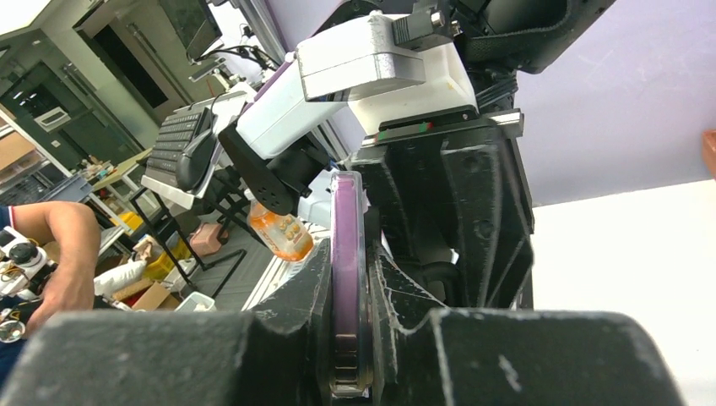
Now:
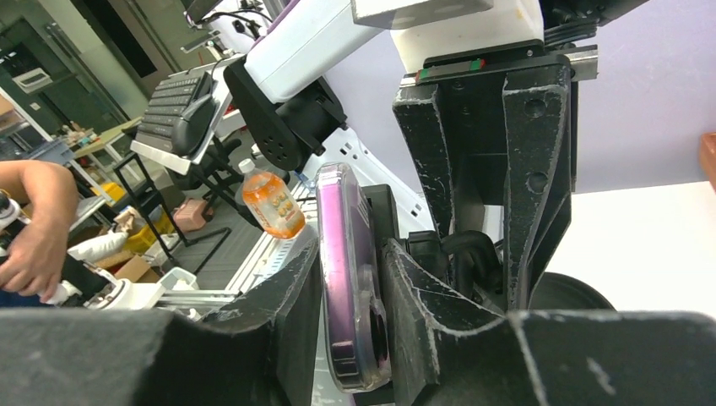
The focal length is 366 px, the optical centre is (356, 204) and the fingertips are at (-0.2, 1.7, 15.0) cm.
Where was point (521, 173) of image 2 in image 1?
[470, 221]
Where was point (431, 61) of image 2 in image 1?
[385, 125]
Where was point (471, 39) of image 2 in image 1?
[415, 106]
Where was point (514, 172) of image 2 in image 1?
[464, 220]
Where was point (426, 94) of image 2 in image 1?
[379, 154]
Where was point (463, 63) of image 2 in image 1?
[411, 126]
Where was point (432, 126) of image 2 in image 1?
[385, 182]
